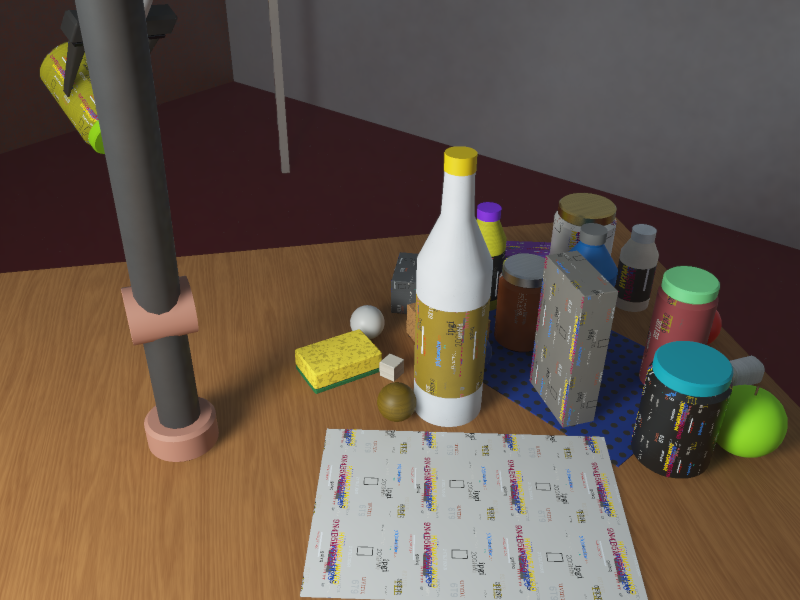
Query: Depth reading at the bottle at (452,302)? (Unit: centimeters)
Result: about 76.3 cm
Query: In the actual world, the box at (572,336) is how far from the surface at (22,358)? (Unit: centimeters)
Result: about 64.9 cm
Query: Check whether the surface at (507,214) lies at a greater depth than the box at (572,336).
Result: yes
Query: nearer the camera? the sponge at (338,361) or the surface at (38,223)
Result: the sponge at (338,361)
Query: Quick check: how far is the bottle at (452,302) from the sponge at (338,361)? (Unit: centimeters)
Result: about 19.5 cm
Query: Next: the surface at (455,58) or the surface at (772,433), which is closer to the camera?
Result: the surface at (772,433)
